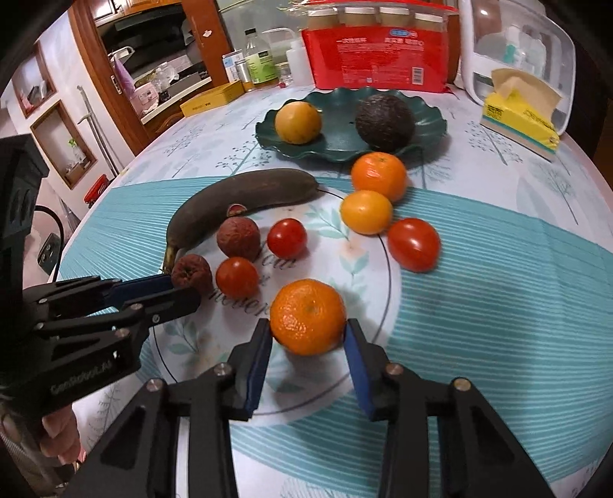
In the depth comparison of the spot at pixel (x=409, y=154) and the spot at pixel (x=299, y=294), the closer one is the spot at pixel (x=299, y=294).
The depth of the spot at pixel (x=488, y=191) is 17cm.
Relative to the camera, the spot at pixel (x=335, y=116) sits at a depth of 28cm.
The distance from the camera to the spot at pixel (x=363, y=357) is 9cm.
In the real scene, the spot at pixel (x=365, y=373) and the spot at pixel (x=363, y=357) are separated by 1cm, point to point.
